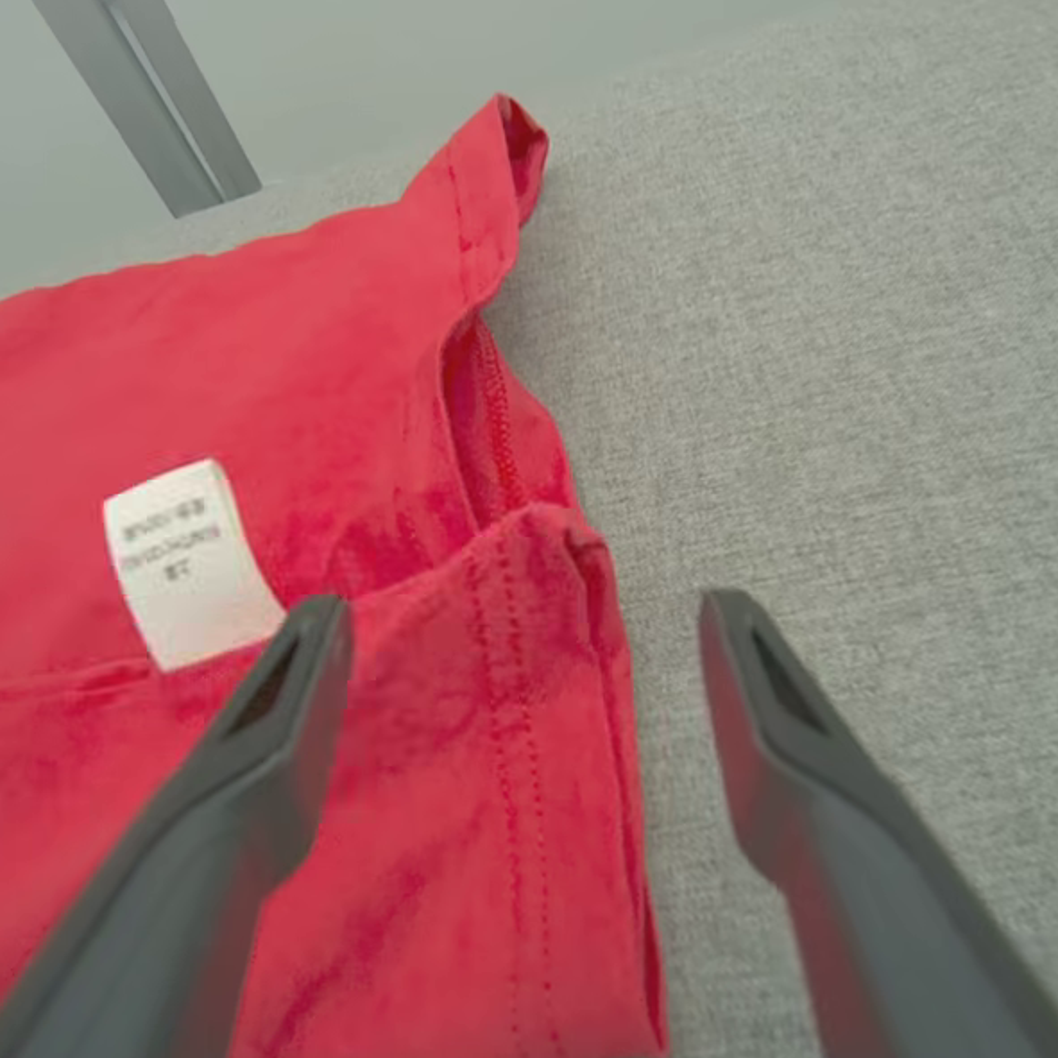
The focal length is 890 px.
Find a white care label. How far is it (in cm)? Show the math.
Position in the image: (199, 598)
Endpoints: (151, 481), (225, 652)
Apparent span = √((225 − 151)² + (652 − 481)²) = 186 px
True span ≈ 3.2 cm
Distance from the camera = focal length × true span ÷ apparent span = 890 × 3.2 ÷ 186 = 15.3 cm
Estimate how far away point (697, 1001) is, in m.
0.119
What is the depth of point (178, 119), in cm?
61.9
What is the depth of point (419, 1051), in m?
0.124
